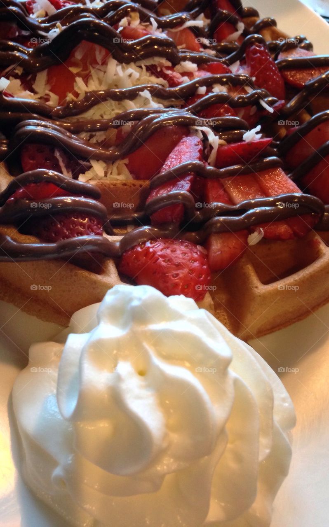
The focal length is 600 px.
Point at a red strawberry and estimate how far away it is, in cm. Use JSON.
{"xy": [168, 266], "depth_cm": 21.0}
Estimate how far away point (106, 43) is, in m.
0.245
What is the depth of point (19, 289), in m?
0.216
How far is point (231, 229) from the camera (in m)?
0.225
